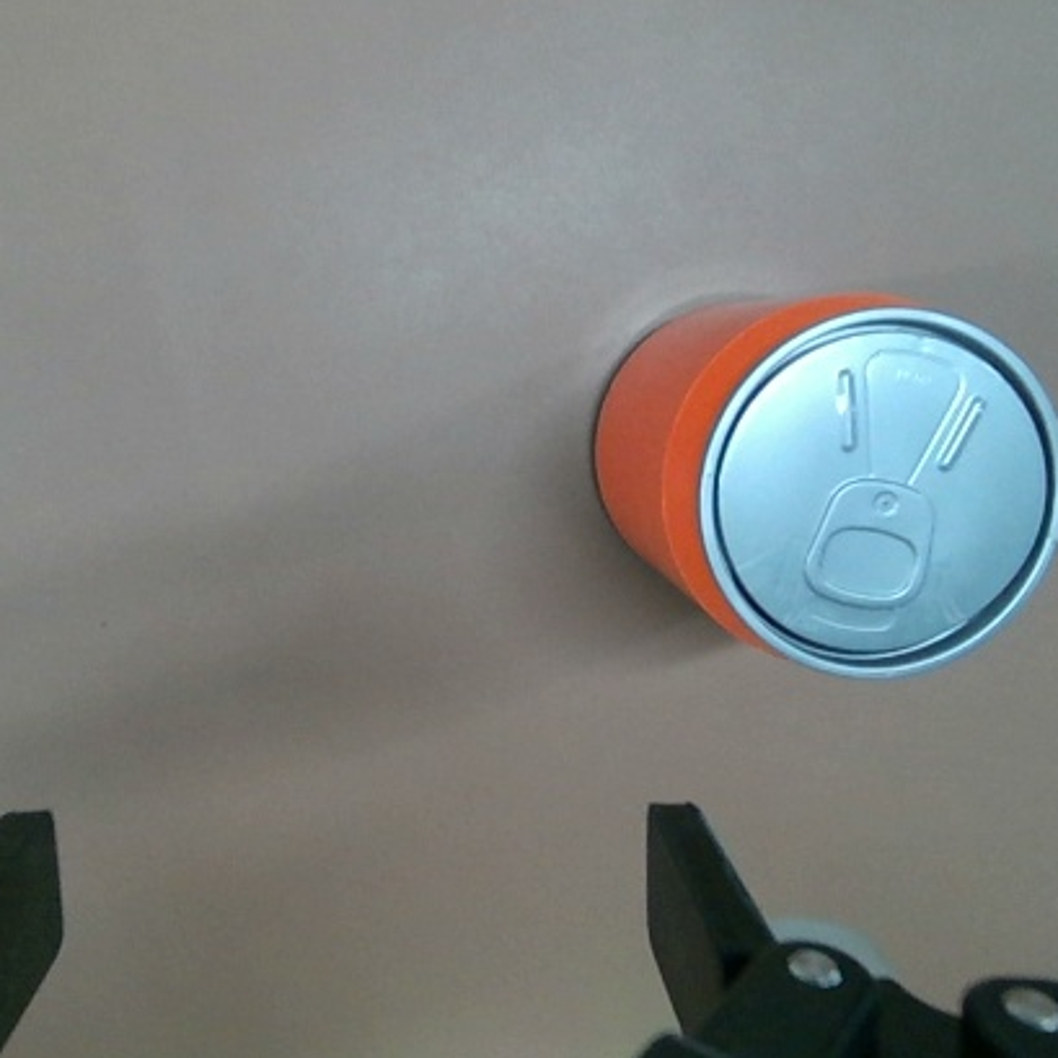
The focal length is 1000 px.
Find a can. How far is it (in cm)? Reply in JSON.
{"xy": [836, 466], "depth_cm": 44.1}
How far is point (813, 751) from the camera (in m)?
0.67
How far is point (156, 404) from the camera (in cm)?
63.0
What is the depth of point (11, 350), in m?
0.62
